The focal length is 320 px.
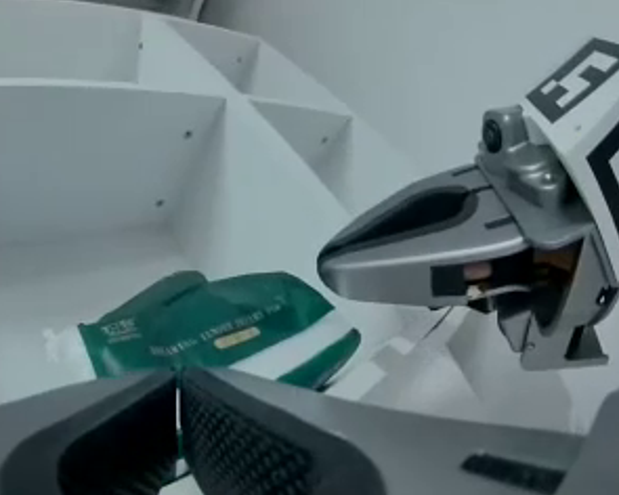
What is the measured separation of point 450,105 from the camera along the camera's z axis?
78.6 centimetres

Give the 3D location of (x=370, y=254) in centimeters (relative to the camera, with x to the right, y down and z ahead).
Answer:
(3.1, 0.4, 17.4)

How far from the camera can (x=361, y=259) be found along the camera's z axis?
0.572 ft

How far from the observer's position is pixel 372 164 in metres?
0.568

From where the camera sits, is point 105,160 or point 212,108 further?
point 212,108

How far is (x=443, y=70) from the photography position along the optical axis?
76.8 cm

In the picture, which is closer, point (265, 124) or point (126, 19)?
point (265, 124)

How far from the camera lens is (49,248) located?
0.319 m

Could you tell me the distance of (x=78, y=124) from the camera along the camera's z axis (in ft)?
0.767

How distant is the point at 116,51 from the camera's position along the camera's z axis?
1.416 ft

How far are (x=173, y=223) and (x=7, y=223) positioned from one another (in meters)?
0.253

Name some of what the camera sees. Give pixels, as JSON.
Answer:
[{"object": "pack", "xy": [217, 326]}]

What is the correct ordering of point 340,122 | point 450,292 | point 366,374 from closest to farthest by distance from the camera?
point 450,292 < point 366,374 < point 340,122

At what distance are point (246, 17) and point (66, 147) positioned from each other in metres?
1.113

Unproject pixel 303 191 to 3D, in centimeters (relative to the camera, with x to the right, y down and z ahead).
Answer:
(-0.5, -5.4, 31.9)

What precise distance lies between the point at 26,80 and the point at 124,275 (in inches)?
11.08

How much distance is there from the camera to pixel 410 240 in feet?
0.559
